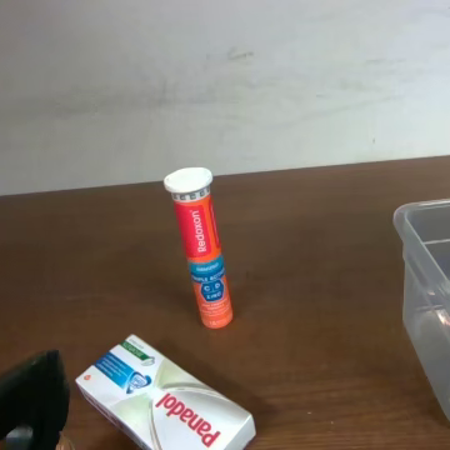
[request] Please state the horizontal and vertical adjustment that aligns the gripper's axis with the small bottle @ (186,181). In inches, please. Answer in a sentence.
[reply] The alignment correction needed for the small bottle @ (186,181) in the gripper frame is 2 inches to the left and 1 inch down.
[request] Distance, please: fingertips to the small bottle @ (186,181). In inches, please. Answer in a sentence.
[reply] Right now, the small bottle @ (186,181) is 8 inches from the gripper tips.
